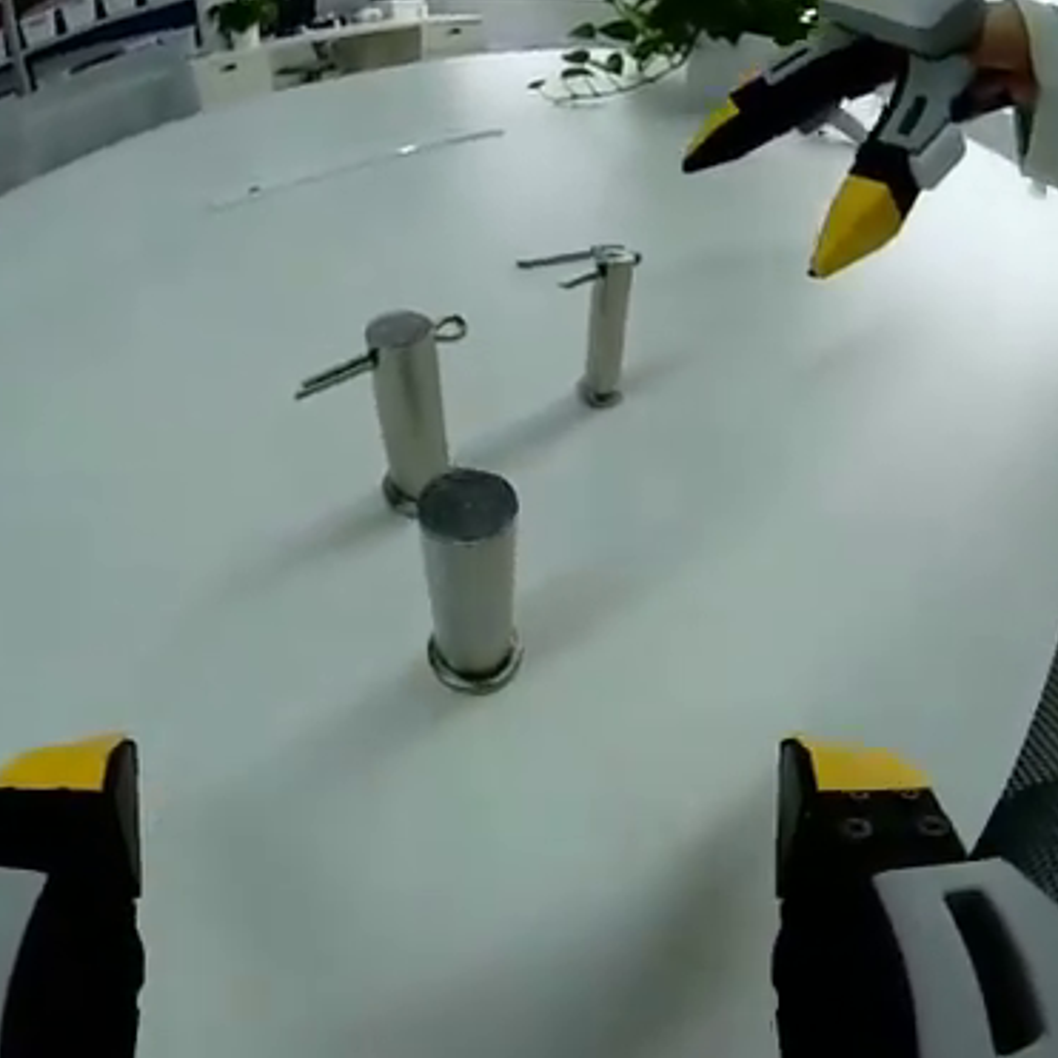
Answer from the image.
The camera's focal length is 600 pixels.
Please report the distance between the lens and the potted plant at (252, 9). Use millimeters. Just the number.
2308

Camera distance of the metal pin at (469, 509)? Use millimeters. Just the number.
115

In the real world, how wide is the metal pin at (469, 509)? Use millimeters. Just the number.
18

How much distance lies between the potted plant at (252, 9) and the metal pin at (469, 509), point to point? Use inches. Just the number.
136.8

